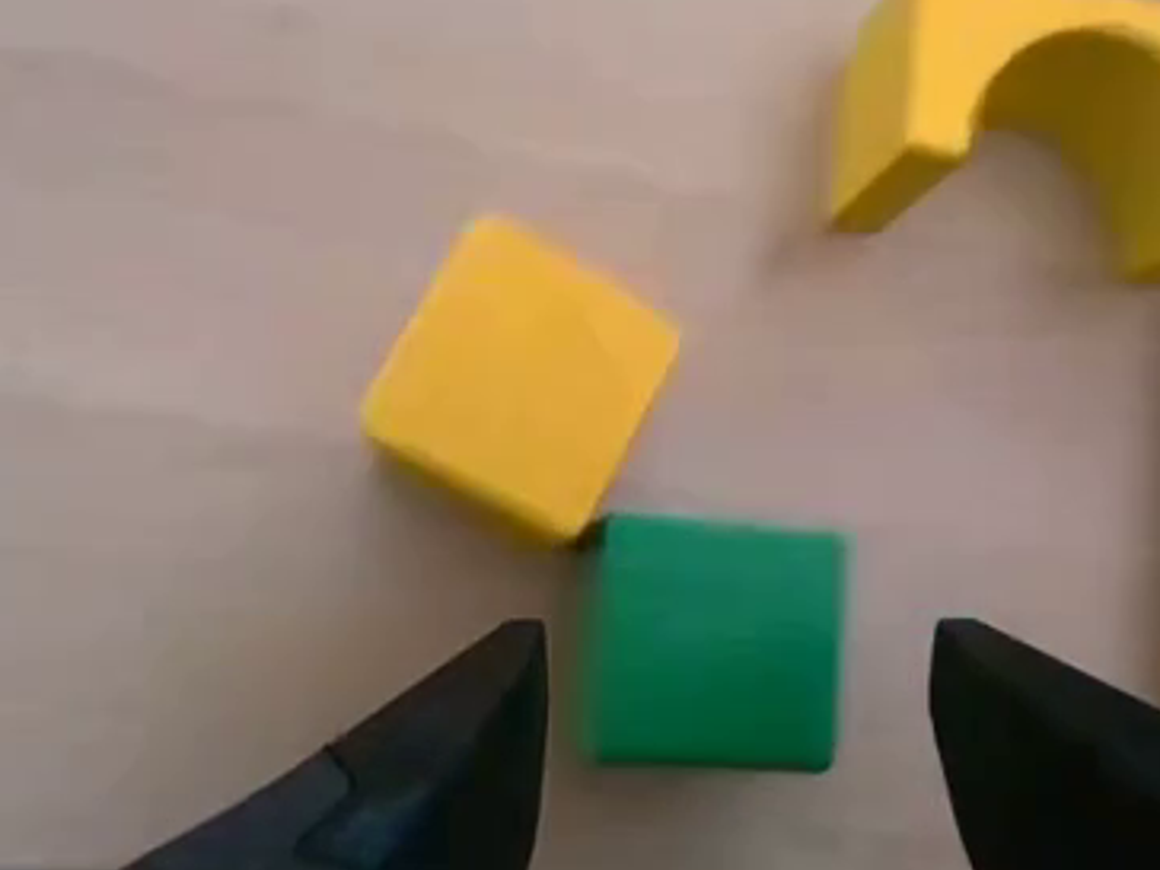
For a 8 cm opening, is the yellow cube located at 521,371 narrow enough? Format: JSON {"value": true}
The green cube located at 718,645 — how wide is it in reality? Use centimetres. Format: JSON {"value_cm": 3.3}
Which sits closer to the camera, the yellow arch or the yellow cube located at 521,371, in this frame? Format: JSON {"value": "yellow cube"}
